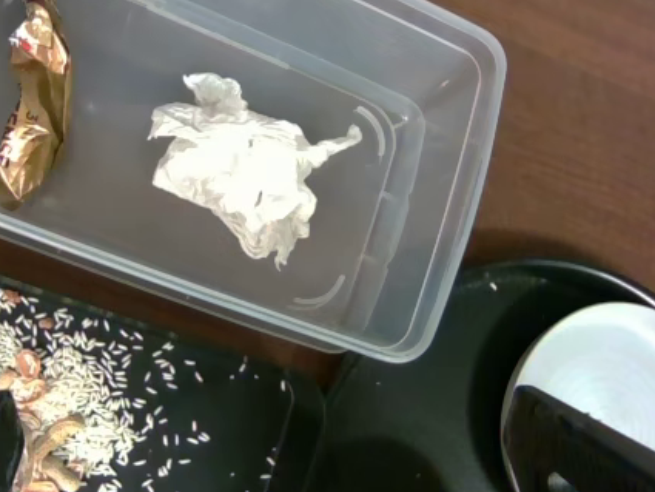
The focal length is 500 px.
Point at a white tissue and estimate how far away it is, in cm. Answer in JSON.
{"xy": [241, 159], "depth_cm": 29.7}
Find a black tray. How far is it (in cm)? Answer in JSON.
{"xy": [261, 415], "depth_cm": 32.7}
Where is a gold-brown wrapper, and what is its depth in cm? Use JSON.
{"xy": [36, 134], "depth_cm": 29.0}
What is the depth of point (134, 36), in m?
0.342
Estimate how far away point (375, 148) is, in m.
0.362
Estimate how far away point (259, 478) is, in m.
0.322
